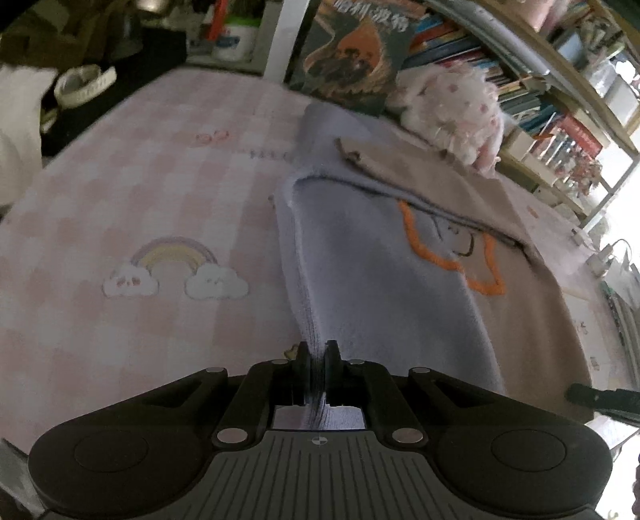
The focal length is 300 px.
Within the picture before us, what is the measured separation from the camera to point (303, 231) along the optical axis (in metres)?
0.221

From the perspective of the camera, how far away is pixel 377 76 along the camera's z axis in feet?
1.300

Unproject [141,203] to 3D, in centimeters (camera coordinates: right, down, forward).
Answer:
(-14.9, -6.0, 21.2)

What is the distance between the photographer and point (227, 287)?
7.65 inches

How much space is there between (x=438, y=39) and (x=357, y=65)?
0.719ft

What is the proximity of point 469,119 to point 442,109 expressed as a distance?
0.050 metres

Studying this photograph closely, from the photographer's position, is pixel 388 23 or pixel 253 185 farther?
pixel 388 23

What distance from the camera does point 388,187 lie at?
0.284 meters

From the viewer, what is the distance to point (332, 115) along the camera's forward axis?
35.1 cm

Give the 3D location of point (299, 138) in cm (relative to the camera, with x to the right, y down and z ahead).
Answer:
(-2.6, -16.4, 32.8)

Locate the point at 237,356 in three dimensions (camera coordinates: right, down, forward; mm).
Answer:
(-50, 48, 170)

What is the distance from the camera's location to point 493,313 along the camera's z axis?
250 mm

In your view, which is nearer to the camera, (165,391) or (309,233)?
(165,391)

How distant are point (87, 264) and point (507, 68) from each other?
0.750 meters

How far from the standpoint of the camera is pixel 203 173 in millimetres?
253

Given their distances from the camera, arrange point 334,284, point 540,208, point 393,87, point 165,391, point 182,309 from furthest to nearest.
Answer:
point 540,208 > point 393,87 > point 334,284 > point 182,309 > point 165,391

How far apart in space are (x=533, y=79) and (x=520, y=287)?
1.959 ft

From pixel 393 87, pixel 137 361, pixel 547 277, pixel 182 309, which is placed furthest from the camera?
pixel 393 87

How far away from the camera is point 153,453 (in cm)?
4.8

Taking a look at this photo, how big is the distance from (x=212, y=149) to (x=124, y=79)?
212mm

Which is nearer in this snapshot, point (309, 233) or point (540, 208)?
point (309, 233)

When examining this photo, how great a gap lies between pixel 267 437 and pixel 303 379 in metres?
0.041

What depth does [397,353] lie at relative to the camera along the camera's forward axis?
186 mm
